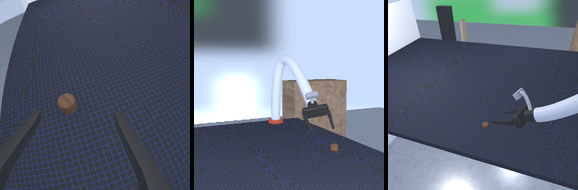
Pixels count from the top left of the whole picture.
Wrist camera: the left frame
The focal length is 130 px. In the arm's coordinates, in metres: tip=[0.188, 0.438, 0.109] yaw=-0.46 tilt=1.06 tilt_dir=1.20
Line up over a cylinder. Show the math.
Cylinder: pixel (67, 103)
Where the gripper would land if lowered straight down: (87, 134)
Gap right in the picture ≈ -0.029 m
Gap up in the picture ≈ 0.045 m
Picture right, in the arm's axes = (cos(yaw), sin(yaw)) = (cos(-0.46), sin(-0.46)) = (0.896, -0.444)
Picture up, in the arm's axes = (-sin(yaw), cos(yaw)) = (0.444, 0.896)
Move = gap right × picture right + gap up × picture up = -0.029 × (0.896, -0.444) + 0.045 × (0.444, 0.896) = (-0.006, 0.053) m
Target = tip + move = (0.188, 0.438) + (-0.006, 0.053) = (0.182, 0.491) m
Distance to move = √((-0.006)² + 0.053²) = 0.053 m
Lined up to begin with (within 0.02 m)? 0.053 ≥ 0.02, so no
